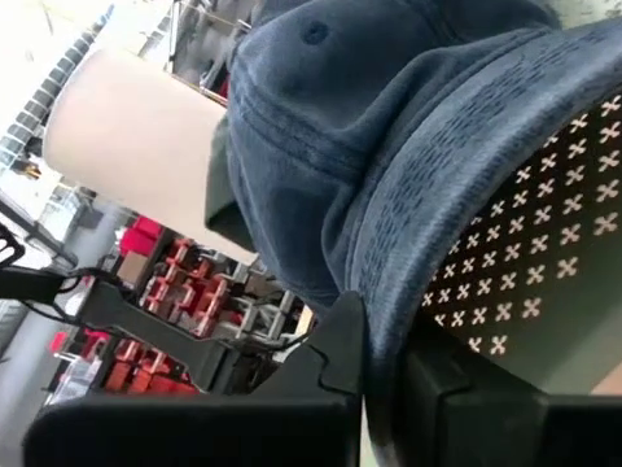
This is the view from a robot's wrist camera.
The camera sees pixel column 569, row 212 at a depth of 122 mm.
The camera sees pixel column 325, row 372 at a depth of 64 mm.
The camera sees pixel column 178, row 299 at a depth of 2161 mm.
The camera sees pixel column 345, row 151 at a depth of 132 mm.
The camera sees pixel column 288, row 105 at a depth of 143 mm.
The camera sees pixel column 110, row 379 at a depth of 2316 mm.
